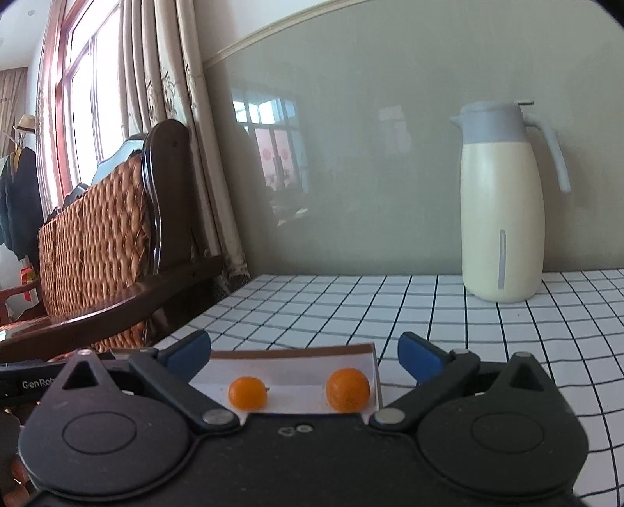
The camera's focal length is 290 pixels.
Find the black-gridded white table. Give the pixel, then the depth in cm. x=449, y=312, 35cm
camera to the spot at x=261, y=55 distance pls
A rough figure will do. 52cm
So how far is the spot at x=353, y=114 from the spot at x=315, y=48? A rough figure will do. 17cm
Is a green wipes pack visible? No
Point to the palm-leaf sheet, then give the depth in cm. I can't find the palm-leaf sheet in this picture.
Does the photo show a cream jug? Yes
If I'm looking through this camera, how far away is the glossy grey-green wall at pixel x=371, y=156? A rough figure will do. 50cm
